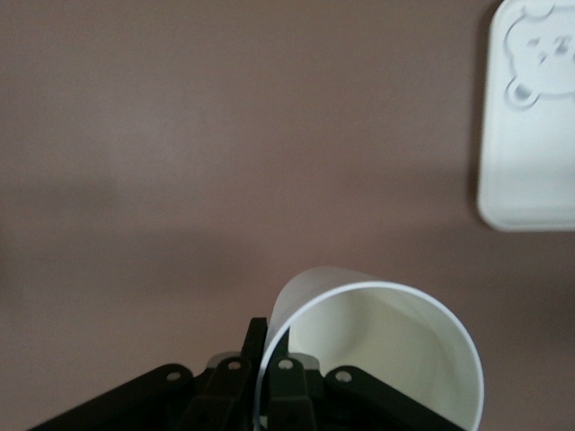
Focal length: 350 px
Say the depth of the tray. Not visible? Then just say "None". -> 0.34 m
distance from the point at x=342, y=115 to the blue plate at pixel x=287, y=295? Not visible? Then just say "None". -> None
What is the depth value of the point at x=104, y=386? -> 0.42 m
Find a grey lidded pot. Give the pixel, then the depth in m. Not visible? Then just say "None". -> None
